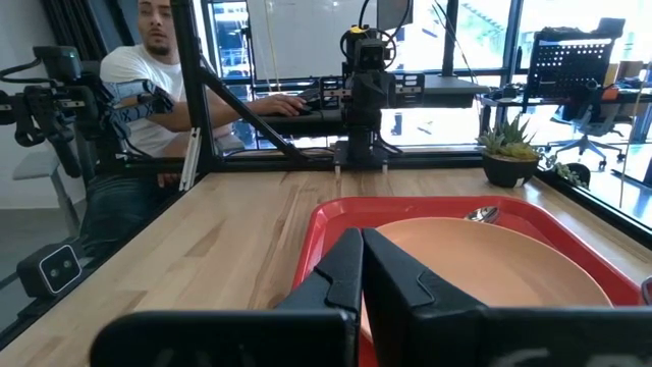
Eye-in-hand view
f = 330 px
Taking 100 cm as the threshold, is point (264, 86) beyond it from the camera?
yes

